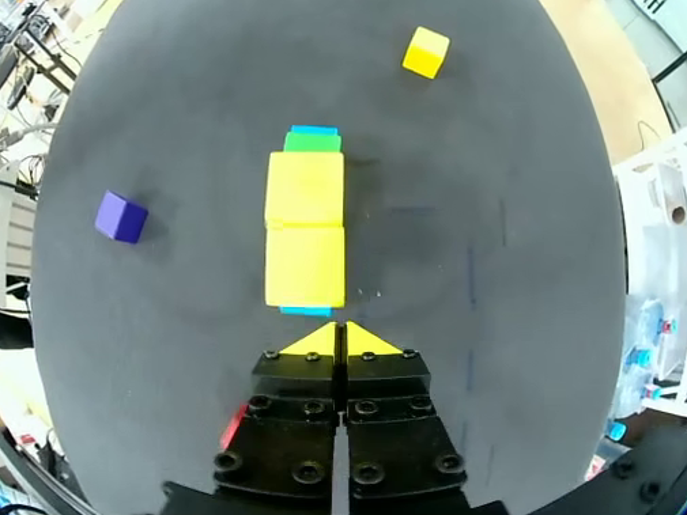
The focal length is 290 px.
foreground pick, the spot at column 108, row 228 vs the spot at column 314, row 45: The spot at column 108, row 228
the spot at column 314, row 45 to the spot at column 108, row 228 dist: 9 in
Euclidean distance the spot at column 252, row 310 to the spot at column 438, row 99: 9 in
